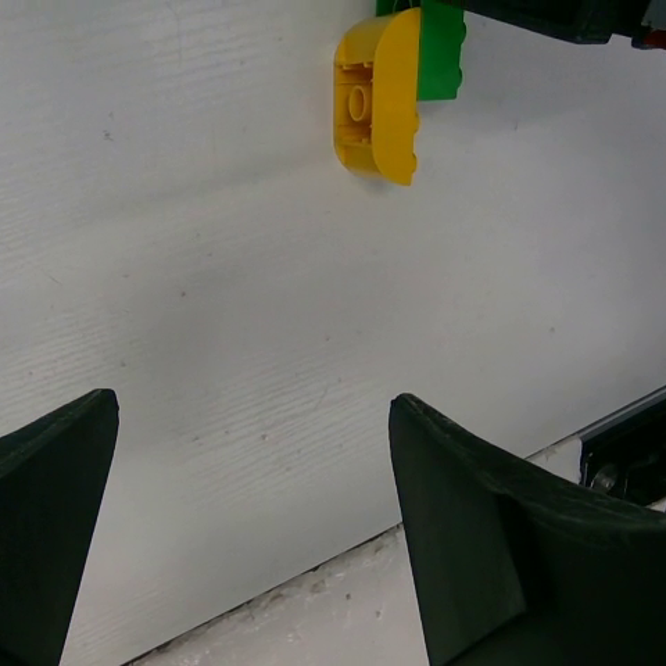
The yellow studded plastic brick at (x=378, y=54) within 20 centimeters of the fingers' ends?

yes

